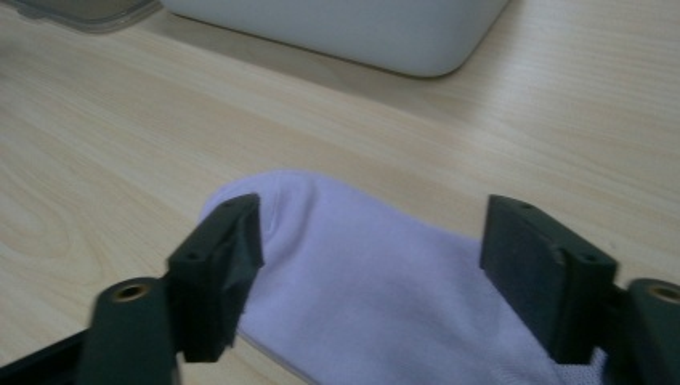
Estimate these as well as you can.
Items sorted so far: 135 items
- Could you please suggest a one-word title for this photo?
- Fabric
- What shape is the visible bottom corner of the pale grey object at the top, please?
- The corner is smoothly rounded.
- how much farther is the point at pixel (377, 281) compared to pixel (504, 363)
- 26 mm
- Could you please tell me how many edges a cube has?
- Twelve edges
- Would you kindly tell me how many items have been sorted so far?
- So far, 135 items have been sorted.
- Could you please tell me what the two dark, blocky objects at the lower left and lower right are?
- The gripper's fingers
